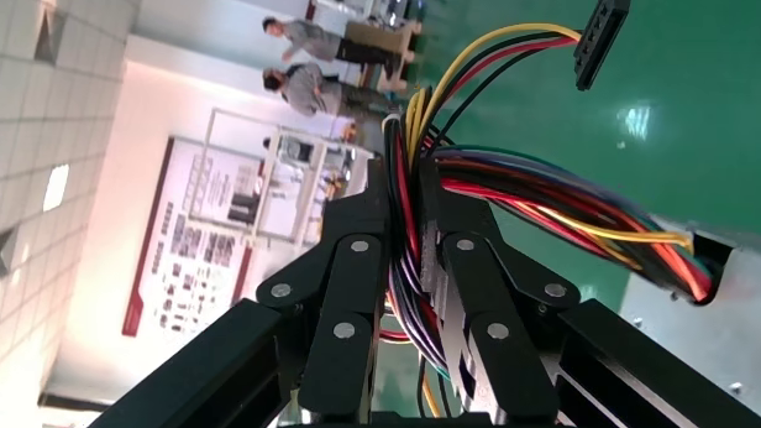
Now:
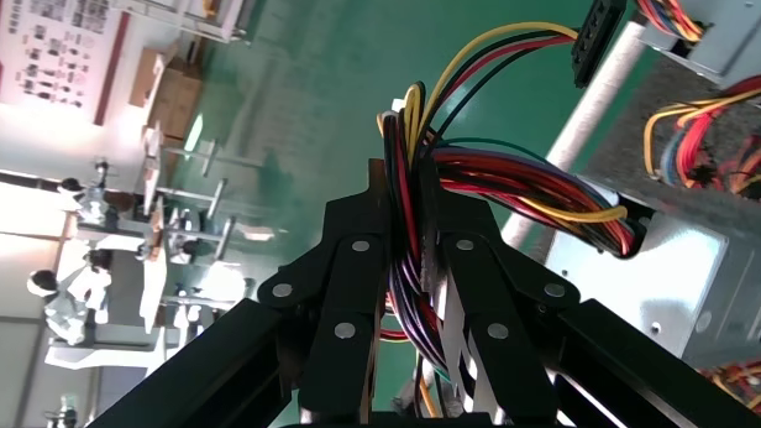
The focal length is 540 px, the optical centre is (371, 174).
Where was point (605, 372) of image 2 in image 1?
on the gripper
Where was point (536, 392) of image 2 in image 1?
on the gripper
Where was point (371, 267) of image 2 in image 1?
on the gripper
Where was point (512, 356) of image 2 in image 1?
on the gripper
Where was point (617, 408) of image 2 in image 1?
on the gripper
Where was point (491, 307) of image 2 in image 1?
on the gripper
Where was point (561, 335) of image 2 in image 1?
on the gripper
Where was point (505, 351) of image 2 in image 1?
on the gripper
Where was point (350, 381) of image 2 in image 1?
on the gripper
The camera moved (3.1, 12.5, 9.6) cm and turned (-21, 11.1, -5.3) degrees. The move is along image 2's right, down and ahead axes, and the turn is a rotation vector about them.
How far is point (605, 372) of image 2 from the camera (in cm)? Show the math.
In image 1: it moves with the camera, so can't triangulate
Depth by eye ≈ 9.5 cm
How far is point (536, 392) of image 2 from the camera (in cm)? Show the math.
In image 1: it moves with the camera, so can't triangulate
Depth by eye ≈ 8.3 cm
